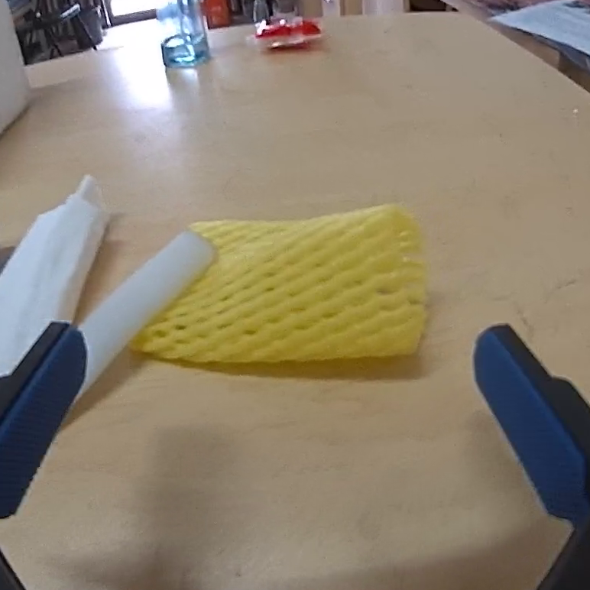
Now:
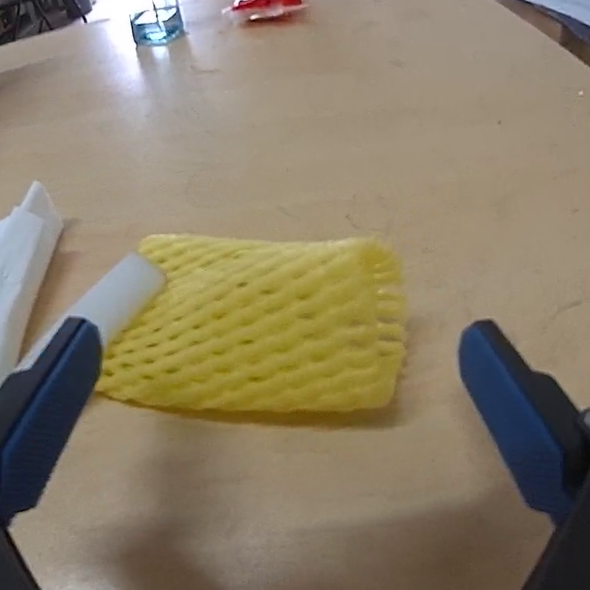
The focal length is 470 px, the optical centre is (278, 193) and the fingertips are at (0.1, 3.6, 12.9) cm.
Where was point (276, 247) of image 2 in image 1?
[316, 219]
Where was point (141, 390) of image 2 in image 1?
[194, 347]
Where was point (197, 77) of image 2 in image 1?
[226, 96]
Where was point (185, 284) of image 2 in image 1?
[234, 255]
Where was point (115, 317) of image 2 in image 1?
[167, 289]
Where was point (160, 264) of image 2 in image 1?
[210, 241]
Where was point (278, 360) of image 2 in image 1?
[322, 308]
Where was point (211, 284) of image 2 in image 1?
[261, 250]
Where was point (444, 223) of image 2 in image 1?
[456, 219]
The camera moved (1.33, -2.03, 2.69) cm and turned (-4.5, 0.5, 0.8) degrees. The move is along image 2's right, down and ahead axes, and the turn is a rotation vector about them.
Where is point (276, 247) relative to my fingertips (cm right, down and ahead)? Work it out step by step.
In image 1: (316, 219)
Lens distortion: small
With the camera's turn undone = (316, 219) rotated by (4.5, -0.5, -0.8) degrees = (312, 182)
Disparity in y = 182 - 247 = -65 px
Pixels from centre = 182 - 193 = -11 px
Depth = (focal length * move down - pixels from centre * move ahead) / disparity = (470 * (-2.03) - (-11) * 2.69) / (-65) = (-954.1 - (-29.59)) / (-65) = -924.51 / (-65) = 14.2 cm
Right of the camera = (x - centre x) * depth / focal length = (276 - 278) * 14.2 / 470 = -0.1 cm
Down from the camera = (y - centre y) * depth / focal length = (247 - 193) * 14.2 / 470 = 1.6 cm
From the fingertips = (right, down, depth) - fingertips = (-0.1, 1.6, 14.2) - (0.1, 3.6, 12.9) = (-0.2, -2.0, 1.3) cm
Between the fingers? no
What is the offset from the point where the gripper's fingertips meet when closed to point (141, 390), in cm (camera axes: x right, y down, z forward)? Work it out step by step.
In image 1: (194, 347)
Lens distortion: too large to triangulate
Depth ~ 13.9 cm
Right of the camera ~ -4.5 cm
Down from the camera ~ 6.5 cm
From the fingertips = (right, down, depth) - fingertips = (-4.5, 6.5, 13.9) - (0.1, 3.6, 12.9) = (-4.6, 2.9, 1.0) cm
Between the fingers? no
